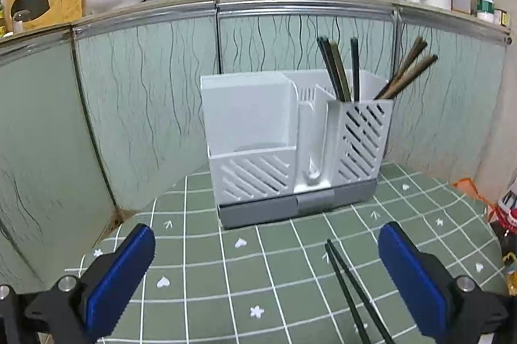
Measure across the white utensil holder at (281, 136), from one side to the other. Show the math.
Actual span ≈ 18.6 cm
Opposite edges: (295, 71), (303, 208)
Span in the image = √((303 − 295)² + (208 − 71)²) = 137 px
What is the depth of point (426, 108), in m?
0.665
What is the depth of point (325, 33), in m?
0.604
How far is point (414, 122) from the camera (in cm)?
68.8
